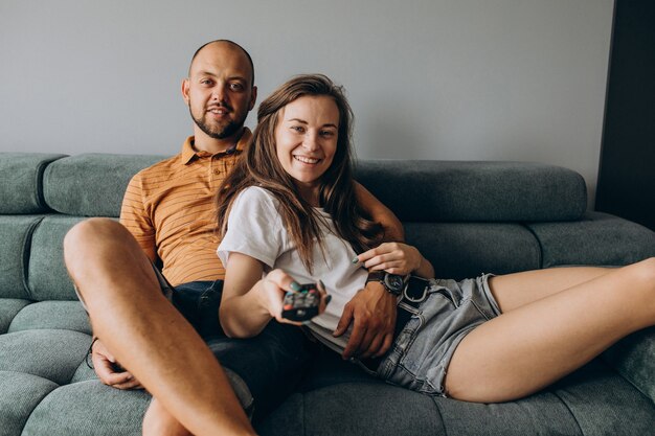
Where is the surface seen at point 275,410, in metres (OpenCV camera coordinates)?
(-0.10, 0.38, 1.08)

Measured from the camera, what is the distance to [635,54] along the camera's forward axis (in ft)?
6.61

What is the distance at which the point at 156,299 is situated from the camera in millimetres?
975

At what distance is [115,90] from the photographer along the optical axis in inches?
79.7

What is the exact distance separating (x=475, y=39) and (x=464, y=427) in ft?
4.79

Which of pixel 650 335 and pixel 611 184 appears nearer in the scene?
pixel 650 335

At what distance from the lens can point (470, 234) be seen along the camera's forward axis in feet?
5.57

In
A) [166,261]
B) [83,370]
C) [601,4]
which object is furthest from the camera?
[601,4]

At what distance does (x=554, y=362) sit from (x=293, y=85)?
85 centimetres

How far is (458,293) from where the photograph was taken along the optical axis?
1.32 m

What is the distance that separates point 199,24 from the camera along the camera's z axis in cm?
197

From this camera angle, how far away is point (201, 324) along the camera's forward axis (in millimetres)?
1214

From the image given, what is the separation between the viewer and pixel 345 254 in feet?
4.22

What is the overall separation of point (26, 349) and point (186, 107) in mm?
1046

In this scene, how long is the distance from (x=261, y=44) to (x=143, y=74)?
449mm

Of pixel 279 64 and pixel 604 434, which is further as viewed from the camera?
pixel 279 64

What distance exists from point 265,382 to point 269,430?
0.09 metres

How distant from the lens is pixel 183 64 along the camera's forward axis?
6.57ft

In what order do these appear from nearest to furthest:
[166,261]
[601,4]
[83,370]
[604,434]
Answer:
[604,434] → [83,370] → [166,261] → [601,4]

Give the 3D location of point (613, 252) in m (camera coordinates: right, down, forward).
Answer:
(0.88, 0.11, 1.67)

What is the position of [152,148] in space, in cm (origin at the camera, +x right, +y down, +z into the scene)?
(-67, -26, 207)

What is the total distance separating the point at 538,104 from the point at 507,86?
0.14 meters

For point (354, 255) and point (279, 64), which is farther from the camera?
point (279, 64)
